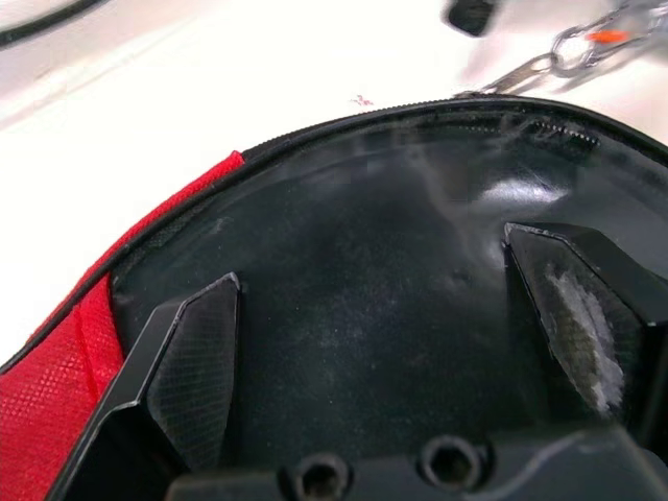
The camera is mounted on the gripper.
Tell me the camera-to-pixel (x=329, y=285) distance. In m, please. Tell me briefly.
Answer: About 0.104 m.
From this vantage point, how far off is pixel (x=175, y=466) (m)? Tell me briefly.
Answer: 0.066 m or so.
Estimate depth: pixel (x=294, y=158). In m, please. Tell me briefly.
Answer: Close to 0.120 m.
